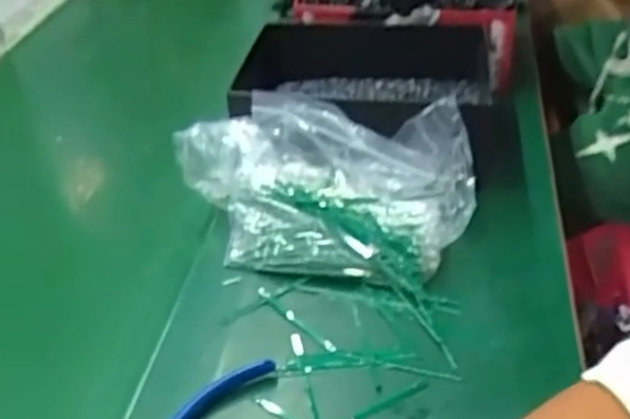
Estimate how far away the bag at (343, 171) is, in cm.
61.9
